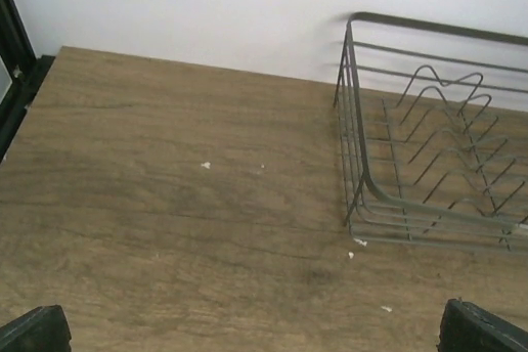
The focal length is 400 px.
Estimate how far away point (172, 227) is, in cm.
39.9
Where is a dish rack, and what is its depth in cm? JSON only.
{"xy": [446, 168], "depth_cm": 48.9}
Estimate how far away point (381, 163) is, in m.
0.480
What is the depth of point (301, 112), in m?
0.511
